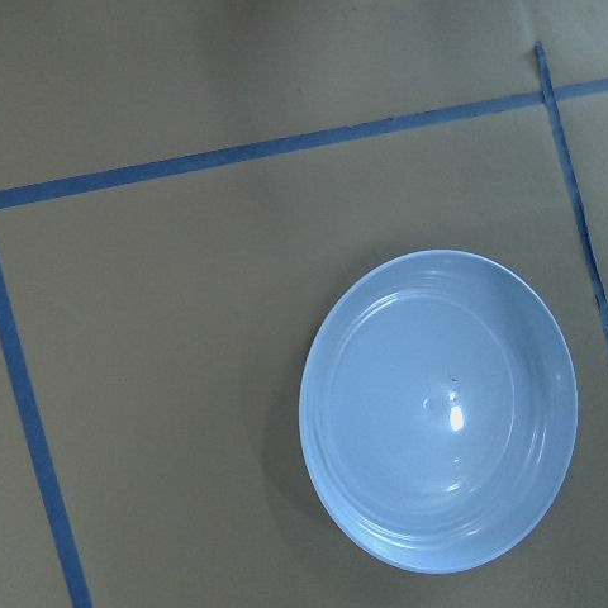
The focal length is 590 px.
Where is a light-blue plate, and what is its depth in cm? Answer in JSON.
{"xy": [438, 399], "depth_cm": 39.3}
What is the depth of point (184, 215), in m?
0.364
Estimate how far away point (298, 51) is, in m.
0.391
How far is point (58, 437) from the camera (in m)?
0.339
